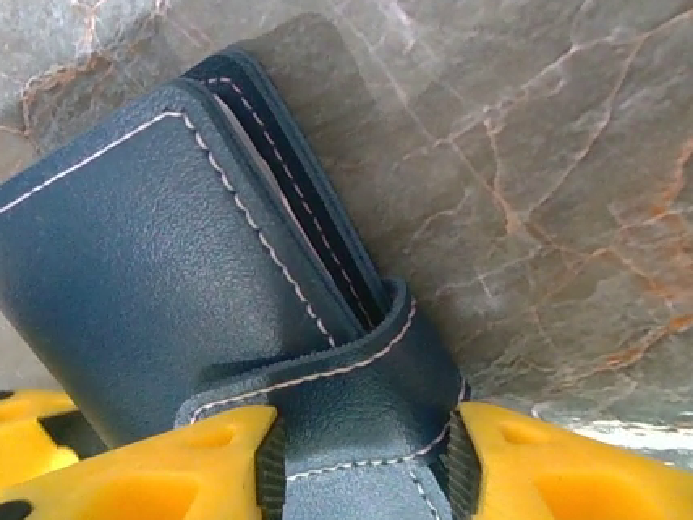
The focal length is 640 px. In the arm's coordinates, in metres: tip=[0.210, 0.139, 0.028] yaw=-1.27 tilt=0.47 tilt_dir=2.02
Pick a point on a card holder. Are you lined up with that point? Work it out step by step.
Card holder: pixel (151, 264)
Where the gripper would land: (368, 430)
Offset right in the picture: about -0.033 m
Offset up in the picture: about 0.023 m
Picture right, in the arm's axes = (cos(yaw), sin(yaw)) = (cos(-1.27), sin(-1.27)) = (0.296, -0.955)
Picture up, in the arm's axes = (-sin(yaw), cos(yaw)) = (0.955, 0.296)
Move = offset right * picture right + offset up * picture up = -0.033 * (0.296, -0.955) + 0.023 * (0.955, 0.296) = (0.012, 0.038) m
Target = tip + move = (0.210, 0.139) + (0.012, 0.038) = (0.222, 0.177) m
Distance to move = sqrt(0.012^2 + 0.038^2) = 0.040 m
Lined up (within 0.02 m)? 0.040 >= 0.02, so no
